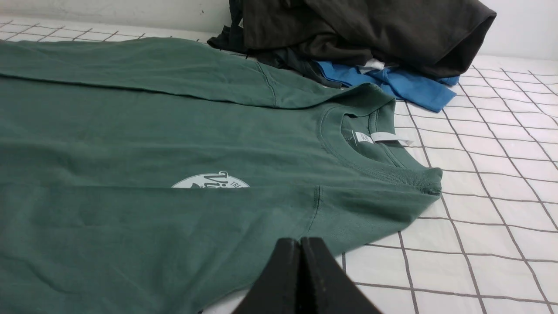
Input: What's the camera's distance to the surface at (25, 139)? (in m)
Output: 0.410 m
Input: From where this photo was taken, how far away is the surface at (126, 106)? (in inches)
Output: 19.3 in
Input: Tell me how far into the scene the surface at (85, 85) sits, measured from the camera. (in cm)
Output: 52.2 cm
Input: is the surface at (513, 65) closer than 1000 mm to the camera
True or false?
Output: True
